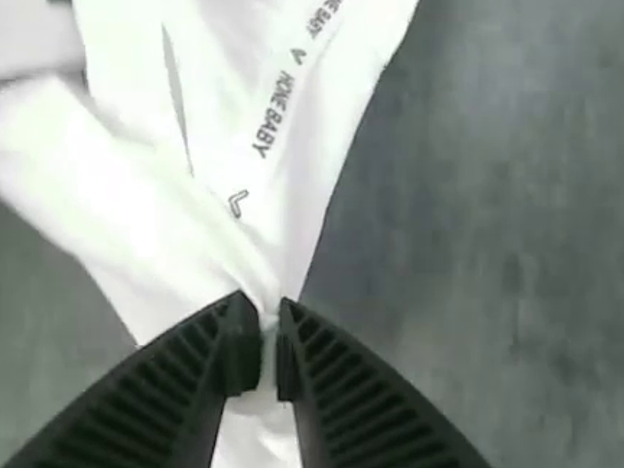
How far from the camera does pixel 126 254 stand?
15.5 centimetres

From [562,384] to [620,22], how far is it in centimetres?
14.3

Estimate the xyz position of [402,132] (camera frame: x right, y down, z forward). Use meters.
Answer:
(0.033, -0.037, 0.236)

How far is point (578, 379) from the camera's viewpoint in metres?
0.271

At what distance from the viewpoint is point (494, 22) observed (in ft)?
0.755

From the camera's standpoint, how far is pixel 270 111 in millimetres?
156

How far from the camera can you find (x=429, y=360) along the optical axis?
0.860ft

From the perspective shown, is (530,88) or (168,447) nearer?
(168,447)

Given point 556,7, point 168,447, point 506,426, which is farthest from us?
point 506,426

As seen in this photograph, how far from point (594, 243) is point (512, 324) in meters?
0.045

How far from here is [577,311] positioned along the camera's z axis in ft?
0.864

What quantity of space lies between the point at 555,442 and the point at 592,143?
0.410ft

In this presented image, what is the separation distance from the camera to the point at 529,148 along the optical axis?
0.243 m

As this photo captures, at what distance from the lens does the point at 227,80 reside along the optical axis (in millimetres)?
158

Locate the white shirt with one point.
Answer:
(252, 49)

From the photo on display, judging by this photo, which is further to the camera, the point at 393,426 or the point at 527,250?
the point at 527,250

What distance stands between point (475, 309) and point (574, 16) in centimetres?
11.5

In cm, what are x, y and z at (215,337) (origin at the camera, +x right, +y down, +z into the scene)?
(-1.8, 1.9, 12.0)
